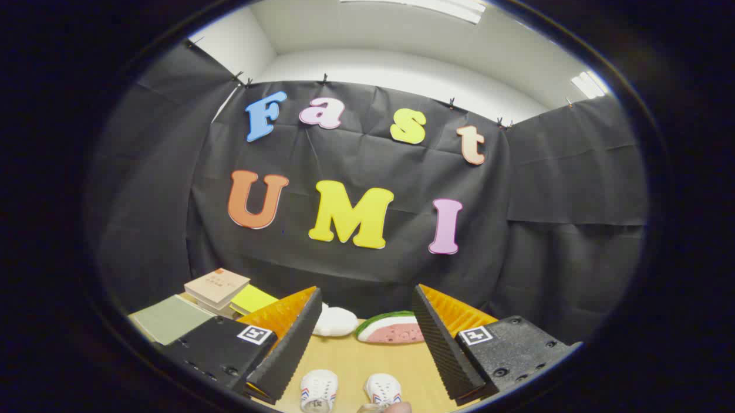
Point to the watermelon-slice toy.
(x=391, y=328)

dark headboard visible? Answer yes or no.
no

